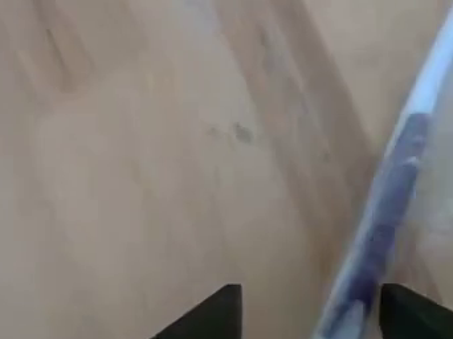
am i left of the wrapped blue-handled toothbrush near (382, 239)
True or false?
True.
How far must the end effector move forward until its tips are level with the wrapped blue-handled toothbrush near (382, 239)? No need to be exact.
0.01 m forward.
